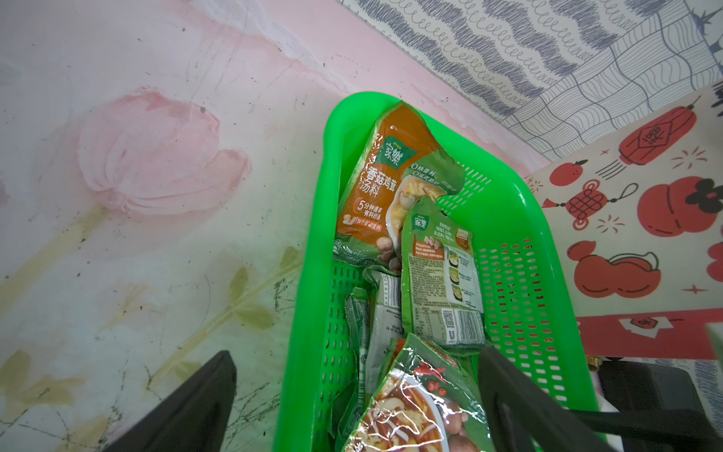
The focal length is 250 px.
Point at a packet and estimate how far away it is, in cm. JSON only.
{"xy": [405, 170], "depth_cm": 25.8}
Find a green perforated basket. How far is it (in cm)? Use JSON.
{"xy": [531, 325], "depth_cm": 25.2}
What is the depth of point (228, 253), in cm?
20.2
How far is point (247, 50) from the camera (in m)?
0.276
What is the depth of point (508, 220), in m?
0.292
